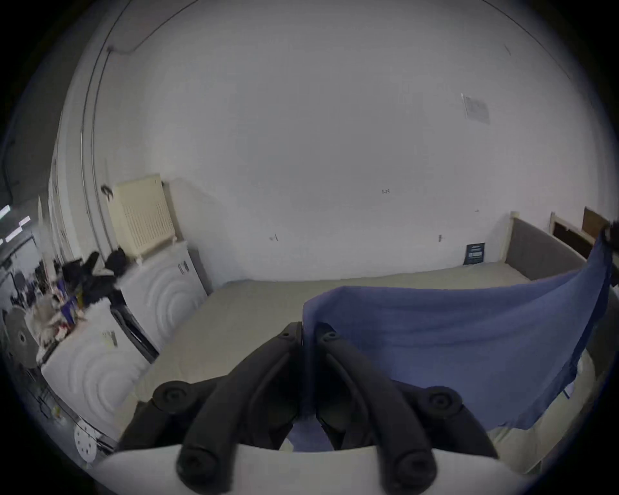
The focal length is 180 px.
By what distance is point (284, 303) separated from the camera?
0.898 metres

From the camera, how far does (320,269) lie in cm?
107.3

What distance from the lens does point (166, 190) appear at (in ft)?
3.379

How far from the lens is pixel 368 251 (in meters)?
0.983

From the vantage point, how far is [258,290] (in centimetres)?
103.0

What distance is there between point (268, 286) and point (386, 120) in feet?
3.670

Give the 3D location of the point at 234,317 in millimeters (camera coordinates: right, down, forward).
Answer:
(-368, 342, 810)

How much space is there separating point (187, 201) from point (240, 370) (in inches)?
52.10

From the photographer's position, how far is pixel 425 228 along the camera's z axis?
882mm

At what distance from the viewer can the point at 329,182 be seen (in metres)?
0.883

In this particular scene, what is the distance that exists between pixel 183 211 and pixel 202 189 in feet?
0.827

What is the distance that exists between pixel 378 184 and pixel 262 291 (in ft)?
2.815

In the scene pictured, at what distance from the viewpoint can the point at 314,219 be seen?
968 millimetres

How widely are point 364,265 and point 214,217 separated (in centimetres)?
96.8

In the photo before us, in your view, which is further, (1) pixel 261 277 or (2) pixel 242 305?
(1) pixel 261 277

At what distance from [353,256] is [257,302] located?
0.584 m

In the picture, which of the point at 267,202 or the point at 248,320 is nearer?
the point at 248,320

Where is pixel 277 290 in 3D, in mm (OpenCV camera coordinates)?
(-187, 238, 1015)

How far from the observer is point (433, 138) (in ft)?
2.261

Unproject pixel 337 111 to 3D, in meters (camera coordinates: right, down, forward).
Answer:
(0.133, -0.671, 0.733)
